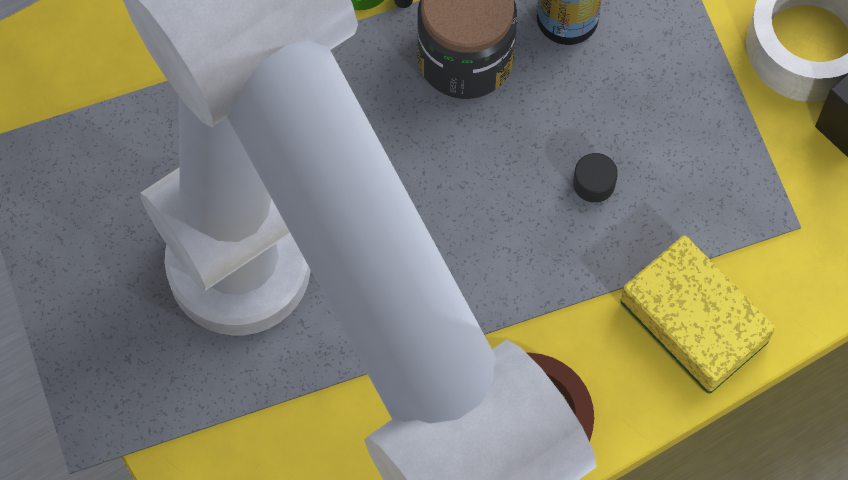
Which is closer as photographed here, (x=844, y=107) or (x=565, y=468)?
(x=565, y=468)

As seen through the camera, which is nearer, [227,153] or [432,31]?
[227,153]

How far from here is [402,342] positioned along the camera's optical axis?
47.78 inches

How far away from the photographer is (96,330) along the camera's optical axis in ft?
5.966

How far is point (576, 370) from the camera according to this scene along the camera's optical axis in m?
1.809

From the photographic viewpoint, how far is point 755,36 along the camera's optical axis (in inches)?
73.44

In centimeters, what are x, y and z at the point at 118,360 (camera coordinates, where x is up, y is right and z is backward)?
(-9.7, -24.7, -181.0)

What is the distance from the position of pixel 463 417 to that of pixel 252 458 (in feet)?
1.952

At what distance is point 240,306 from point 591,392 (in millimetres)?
290

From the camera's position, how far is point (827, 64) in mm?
1850

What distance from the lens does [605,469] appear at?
1.781 m

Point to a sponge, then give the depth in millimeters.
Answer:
(696,314), 1783 millimeters

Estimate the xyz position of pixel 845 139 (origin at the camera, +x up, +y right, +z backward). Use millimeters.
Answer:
(83, 348, -1852)

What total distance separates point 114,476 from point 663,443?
3.358 feet

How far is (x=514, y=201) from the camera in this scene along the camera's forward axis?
185.7 cm

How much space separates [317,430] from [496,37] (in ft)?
1.135

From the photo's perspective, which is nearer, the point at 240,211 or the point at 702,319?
the point at 240,211

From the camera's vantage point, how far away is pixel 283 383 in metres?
1.803
